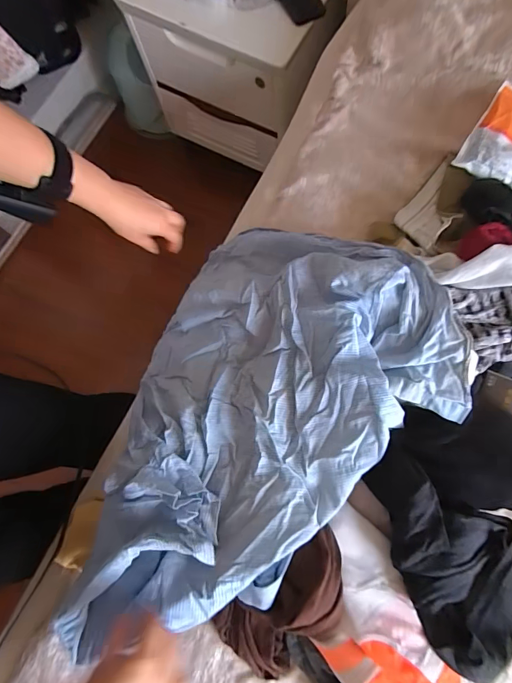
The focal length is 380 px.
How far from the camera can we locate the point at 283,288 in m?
0.550

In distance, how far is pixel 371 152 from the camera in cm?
66.7

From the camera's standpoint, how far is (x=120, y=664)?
13.42 inches

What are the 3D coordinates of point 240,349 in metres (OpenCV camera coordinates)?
(-0.016, 0.018, 0.591)

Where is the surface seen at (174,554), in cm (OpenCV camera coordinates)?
(-9.4, 26.3, 46.0)

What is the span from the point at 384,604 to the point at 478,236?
1.589 feet

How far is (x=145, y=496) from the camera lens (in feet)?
1.588

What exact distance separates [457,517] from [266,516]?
24.6 cm

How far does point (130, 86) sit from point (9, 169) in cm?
107.3

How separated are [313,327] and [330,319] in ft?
0.086

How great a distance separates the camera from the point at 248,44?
925 mm

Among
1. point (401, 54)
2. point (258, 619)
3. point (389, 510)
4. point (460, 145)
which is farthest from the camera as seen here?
point (401, 54)

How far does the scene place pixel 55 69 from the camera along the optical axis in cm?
147.0

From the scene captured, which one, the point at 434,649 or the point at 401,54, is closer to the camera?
the point at 434,649

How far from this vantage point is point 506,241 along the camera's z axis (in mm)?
470

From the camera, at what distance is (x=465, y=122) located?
1.961ft

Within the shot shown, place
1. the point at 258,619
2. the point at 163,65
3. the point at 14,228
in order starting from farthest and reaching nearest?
the point at 14,228 > the point at 163,65 > the point at 258,619

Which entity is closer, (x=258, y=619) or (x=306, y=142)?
(x=258, y=619)

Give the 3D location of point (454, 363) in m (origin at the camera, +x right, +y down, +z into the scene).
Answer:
(0.265, 0.032, 0.468)

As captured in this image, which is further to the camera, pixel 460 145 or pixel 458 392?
pixel 460 145

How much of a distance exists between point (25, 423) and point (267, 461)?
32.8 centimetres

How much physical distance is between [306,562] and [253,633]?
0.113m

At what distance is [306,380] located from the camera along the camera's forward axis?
512mm
